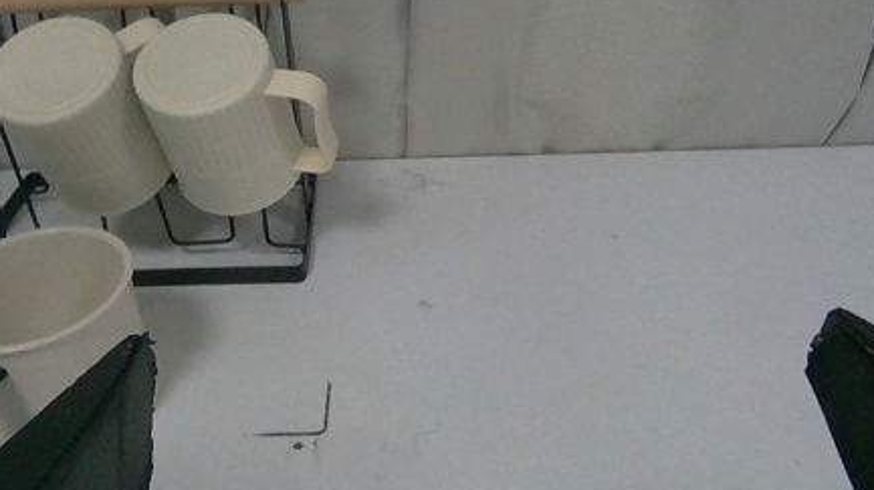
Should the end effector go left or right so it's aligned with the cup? Left
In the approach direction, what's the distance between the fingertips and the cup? ~0.263 metres
